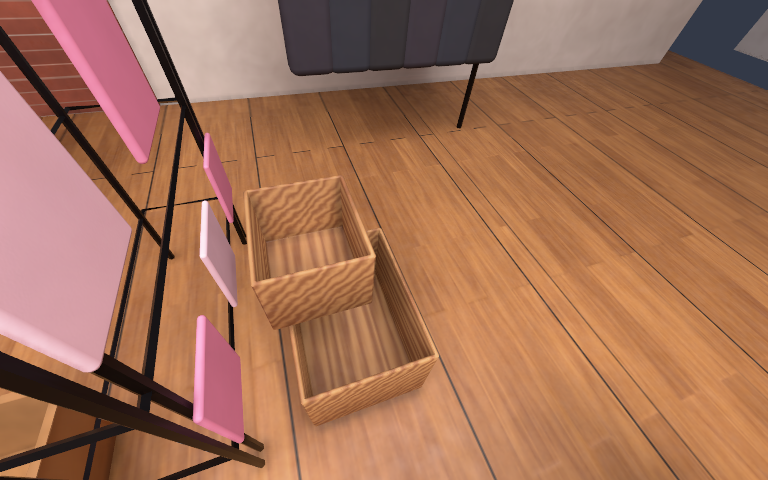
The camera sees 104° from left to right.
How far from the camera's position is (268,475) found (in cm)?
104.9

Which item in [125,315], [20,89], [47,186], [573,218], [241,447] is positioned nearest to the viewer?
[47,186]

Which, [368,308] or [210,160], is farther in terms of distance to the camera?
[368,308]

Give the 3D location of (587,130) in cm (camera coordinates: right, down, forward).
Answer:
(186.8, -100.5, 278.9)

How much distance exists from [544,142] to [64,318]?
3.00m

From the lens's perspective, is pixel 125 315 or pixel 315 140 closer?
pixel 125 315

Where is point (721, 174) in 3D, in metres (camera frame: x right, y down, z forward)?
(2.732, -0.530, 2.460)

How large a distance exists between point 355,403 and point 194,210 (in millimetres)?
1486

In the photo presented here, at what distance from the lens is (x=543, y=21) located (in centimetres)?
316.0

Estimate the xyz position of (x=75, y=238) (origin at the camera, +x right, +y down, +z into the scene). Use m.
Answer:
(-0.370, -0.002, 0.365)

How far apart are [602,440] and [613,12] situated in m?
4.28

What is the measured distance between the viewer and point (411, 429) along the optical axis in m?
1.17

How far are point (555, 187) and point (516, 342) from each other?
4.336ft

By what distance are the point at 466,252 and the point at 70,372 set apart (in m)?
1.87

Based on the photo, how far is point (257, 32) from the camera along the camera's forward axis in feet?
7.99

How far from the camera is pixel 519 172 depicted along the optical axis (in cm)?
229.6

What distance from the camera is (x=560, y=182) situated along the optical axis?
7.376 feet

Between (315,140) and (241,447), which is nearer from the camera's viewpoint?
(241,447)

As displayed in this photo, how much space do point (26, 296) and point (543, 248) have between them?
2.00 m

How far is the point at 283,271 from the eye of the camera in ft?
3.77

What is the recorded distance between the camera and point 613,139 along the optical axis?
2713mm

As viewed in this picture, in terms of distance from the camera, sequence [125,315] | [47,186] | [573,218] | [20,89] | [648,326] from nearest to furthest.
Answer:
[47,186]
[125,315]
[648,326]
[573,218]
[20,89]

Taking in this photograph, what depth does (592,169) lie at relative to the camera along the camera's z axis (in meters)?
2.38
